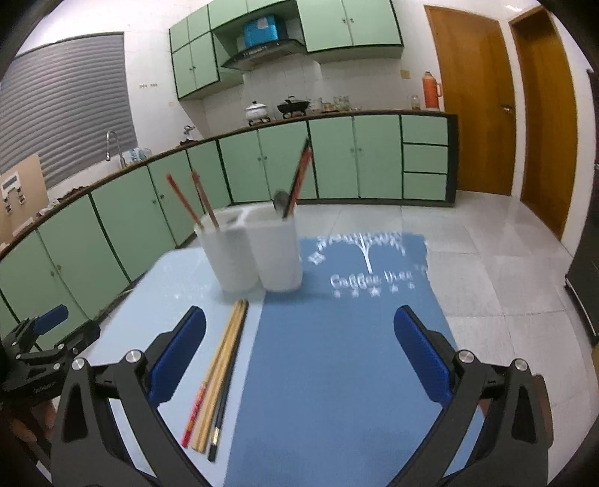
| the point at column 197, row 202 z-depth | 184 centimeters |
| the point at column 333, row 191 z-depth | 191 centimeters |
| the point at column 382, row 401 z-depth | 18 centimeters |
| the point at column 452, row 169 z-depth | 143 centimeters |
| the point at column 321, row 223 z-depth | 170 centimeters |
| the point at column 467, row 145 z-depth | 168 centimeters |
